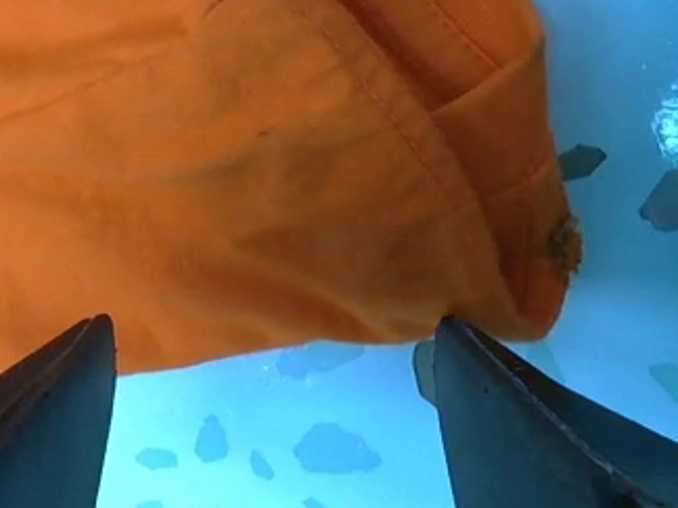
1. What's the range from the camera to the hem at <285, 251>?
About 16 cm
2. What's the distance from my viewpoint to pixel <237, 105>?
About 15 cm
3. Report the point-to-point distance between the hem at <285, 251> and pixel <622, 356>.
About 7 cm
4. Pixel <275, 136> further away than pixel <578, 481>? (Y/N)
Y
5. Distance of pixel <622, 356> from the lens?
About 17 cm
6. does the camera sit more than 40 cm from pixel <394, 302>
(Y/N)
N
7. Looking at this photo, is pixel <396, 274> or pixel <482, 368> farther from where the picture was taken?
Pixel <396, 274>
